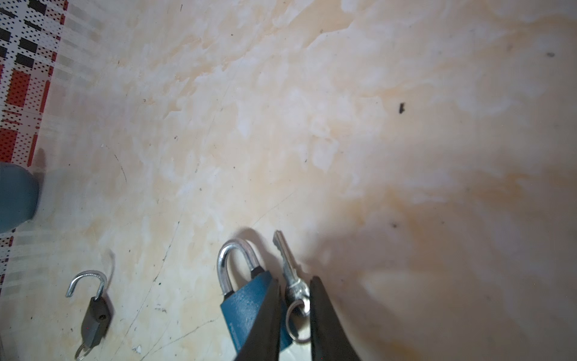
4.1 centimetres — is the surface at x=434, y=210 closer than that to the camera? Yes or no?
no
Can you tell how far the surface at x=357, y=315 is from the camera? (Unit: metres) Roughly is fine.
0.10 metres
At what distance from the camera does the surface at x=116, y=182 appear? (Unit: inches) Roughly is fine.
9 inches
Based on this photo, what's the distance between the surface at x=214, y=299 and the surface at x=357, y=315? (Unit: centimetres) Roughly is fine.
10 centimetres
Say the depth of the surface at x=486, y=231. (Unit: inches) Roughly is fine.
3 inches
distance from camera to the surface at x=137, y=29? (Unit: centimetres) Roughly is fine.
25 centimetres
